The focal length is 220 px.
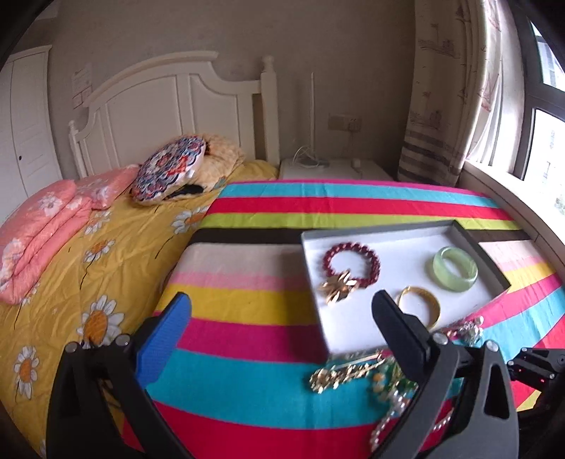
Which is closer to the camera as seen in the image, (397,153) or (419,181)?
(419,181)

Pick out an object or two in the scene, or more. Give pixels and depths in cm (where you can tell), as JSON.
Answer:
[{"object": "grey tray", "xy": [494, 272]}, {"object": "gold bangle", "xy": [422, 305]}, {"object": "green jade bangle", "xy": [455, 269]}, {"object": "striped bedspread", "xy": [247, 339], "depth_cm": 20.3}, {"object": "red bead bracelet", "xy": [351, 263]}]

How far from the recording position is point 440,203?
0.418 m

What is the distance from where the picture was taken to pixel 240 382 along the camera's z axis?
16.4cm

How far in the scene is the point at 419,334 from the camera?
66 mm

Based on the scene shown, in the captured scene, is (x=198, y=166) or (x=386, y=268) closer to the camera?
(x=386, y=268)

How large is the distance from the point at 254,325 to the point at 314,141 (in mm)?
1059

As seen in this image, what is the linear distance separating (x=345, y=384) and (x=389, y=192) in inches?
16.69

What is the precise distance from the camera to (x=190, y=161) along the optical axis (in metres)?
0.736

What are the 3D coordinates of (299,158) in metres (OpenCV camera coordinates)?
(0.094, -0.375, 1.056)

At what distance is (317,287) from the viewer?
24.7 centimetres

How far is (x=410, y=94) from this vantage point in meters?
0.861

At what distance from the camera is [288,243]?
32.4 centimetres

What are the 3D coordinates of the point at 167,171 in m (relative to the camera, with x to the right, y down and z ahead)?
(-0.426, -0.231, 0.716)

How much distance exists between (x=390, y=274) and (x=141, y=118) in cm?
138.3

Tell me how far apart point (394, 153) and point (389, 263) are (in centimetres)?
107.2

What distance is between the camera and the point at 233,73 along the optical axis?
2.857ft
